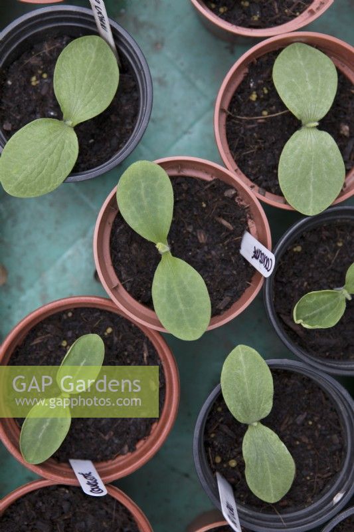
Looking through the camera, the green leaf at x=85, y=78 is about 0.42 m away.
The distance between the camera and the pair of seedling leaves at x=171, y=270 comes out to 0.41 m.
The camera sees the point at x=281, y=417 at a depth of 0.45 m.
